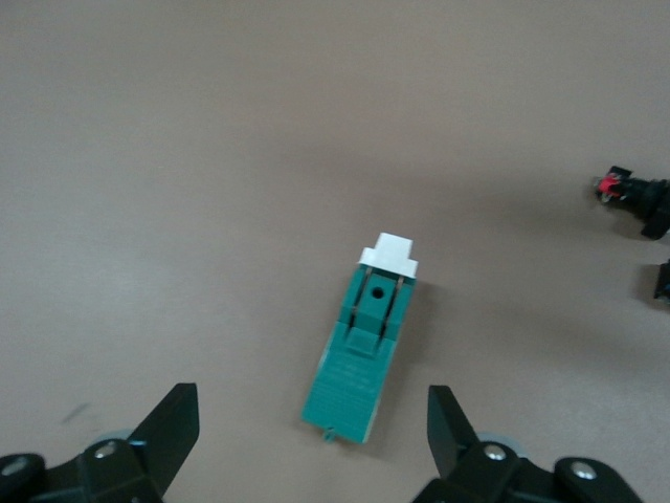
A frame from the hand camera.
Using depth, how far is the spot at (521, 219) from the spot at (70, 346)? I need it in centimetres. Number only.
37.9
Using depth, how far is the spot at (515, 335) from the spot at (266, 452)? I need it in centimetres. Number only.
19.7
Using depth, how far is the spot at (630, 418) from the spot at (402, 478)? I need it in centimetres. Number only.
16.1
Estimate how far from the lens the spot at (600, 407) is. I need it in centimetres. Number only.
27.7
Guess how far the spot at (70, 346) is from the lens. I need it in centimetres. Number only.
31.1
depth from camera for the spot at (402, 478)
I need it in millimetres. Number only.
263
